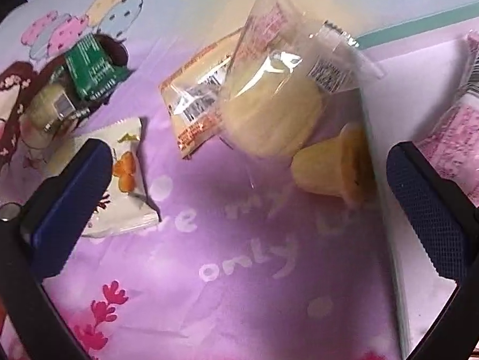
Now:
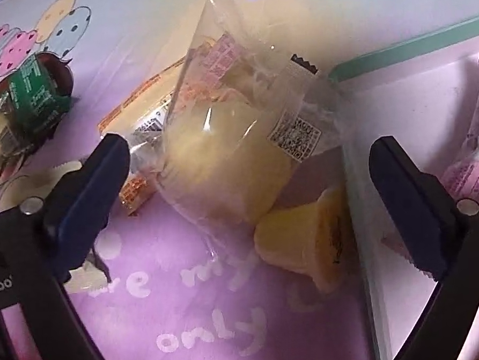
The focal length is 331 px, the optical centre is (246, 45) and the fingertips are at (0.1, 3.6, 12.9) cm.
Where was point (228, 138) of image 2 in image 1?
[273, 90]
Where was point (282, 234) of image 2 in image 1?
[314, 164]
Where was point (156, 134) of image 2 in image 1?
[217, 86]
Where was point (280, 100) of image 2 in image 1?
[315, 52]
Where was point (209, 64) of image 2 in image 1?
[261, 30]
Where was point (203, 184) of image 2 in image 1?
[251, 127]
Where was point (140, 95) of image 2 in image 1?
[199, 59]
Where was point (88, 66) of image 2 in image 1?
[141, 45]
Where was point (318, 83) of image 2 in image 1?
[344, 41]
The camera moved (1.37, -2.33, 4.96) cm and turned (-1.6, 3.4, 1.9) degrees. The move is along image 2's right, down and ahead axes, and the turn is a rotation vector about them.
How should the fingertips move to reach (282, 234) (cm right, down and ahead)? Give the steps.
In image 1: (314, 164)
Lens distortion: too large to triangulate
Depth ≈ 12.1 cm
Right of the camera ≈ 1.5 cm
Down from the camera ≈ 7.9 cm
From the fingertips = (right, down, depth) - fingertips = (1.5, 7.9, 12.1) - (0.1, 3.6, 12.9) = (1.4, 4.3, -0.8) cm
Would the fingertips close on that exact spot? no
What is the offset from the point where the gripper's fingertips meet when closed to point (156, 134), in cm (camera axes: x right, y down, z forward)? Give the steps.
In image 1: (217, 86)
Lens distortion: small
Without the rotation = (217, 86) rotated by (1.6, -3.4, -1.9) degrees = (198, 78)
Shift in y = 78 - 134 = -56 px
Pixels from centre = 78 - 45 = 33 px
Depth = (focal length × move down - pixels from centre × move ahead) / shift = (331 × (-2.33) - 33 × 4.96) / (-56) = (-771.23 - 163.68) / (-56) = -934.91 / (-56) = 16.7 cm
Right of the camera ≈ -4.8 cm
Down from the camera ≈ 4.8 cm
From the fingertips = (right, down, depth) - fingertips = (-4.8, 4.8, 16.7) - (0.1, 3.6, 12.9) = (-4.9, 1.2, 3.8) cm
Would the fingertips close on that exact spot? no
